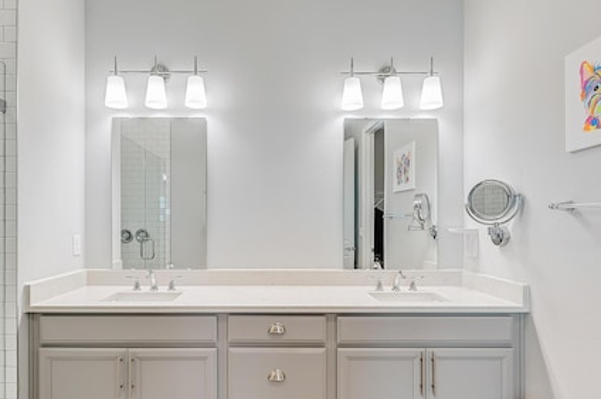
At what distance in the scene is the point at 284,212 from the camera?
282cm

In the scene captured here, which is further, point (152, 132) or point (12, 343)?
point (152, 132)

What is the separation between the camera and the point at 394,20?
290 cm

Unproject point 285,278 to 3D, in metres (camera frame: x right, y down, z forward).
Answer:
(-0.09, 0.48, 2.76)

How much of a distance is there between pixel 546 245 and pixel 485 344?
539mm

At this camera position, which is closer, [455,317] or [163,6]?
[455,317]

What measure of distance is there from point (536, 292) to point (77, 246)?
2406 mm

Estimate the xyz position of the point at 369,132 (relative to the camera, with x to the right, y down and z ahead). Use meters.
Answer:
(0.42, -0.41, 2.88)

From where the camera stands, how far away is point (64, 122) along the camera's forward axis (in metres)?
2.49

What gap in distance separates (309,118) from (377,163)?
0.50 meters

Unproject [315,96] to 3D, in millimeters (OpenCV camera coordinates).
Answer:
(85, -620, 2854)

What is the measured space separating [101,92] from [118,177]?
0.52 meters

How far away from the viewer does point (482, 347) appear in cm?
218

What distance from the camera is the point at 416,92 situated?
2912mm

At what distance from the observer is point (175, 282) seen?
2.71 metres

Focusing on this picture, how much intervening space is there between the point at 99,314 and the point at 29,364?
399 millimetres

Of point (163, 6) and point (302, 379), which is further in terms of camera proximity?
point (163, 6)

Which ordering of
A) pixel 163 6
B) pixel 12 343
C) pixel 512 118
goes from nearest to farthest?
pixel 12 343, pixel 512 118, pixel 163 6

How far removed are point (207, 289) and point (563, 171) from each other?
1876 mm

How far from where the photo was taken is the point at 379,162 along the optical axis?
9.40 ft

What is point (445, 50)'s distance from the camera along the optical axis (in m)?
2.91

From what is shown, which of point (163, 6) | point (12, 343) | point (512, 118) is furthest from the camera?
point (163, 6)

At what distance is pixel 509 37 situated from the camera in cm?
240
